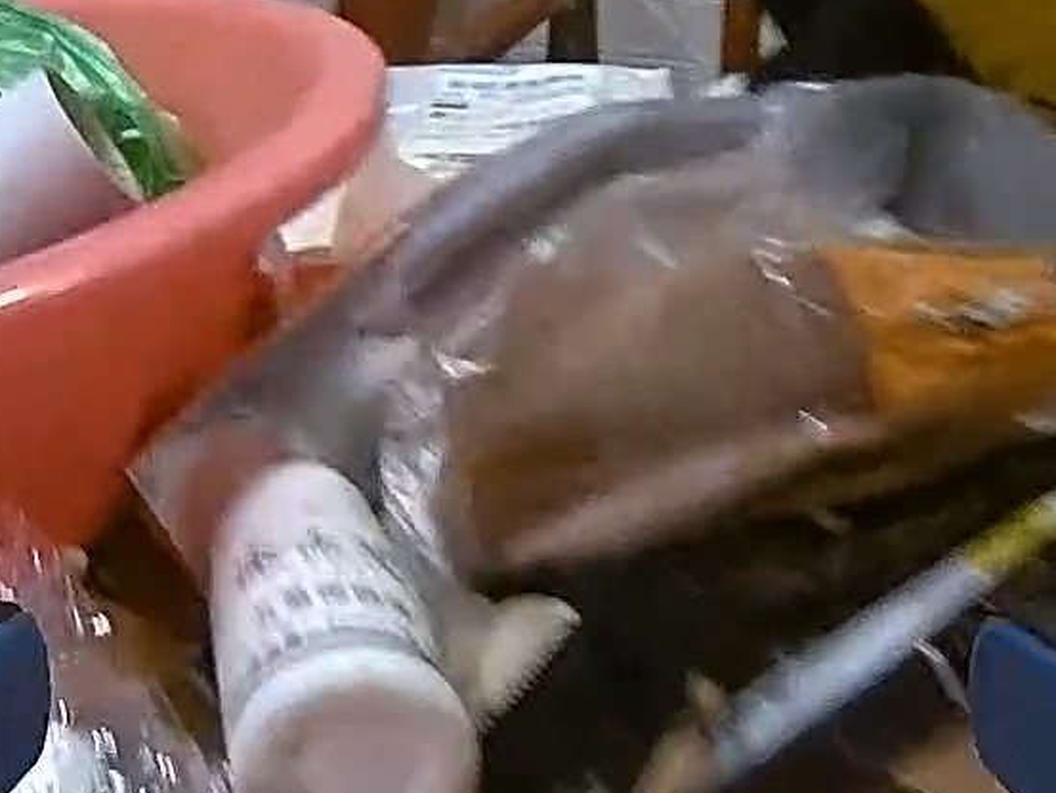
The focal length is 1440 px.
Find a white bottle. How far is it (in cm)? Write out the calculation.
Location: (342, 725)
Endpoints: (223, 713), (429, 627)
Span in pixels = sqrt((429 - 223)^2 + (713 - 627)^2) = 223 px
Physical span: about 3.5 cm
Distance from the camera = focal length * physical span / span in pixels = 1440 * 3.5 / 223 = 22.6 cm
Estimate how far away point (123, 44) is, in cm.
46.7
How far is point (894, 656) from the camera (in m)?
0.250
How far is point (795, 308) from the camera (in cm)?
21.8
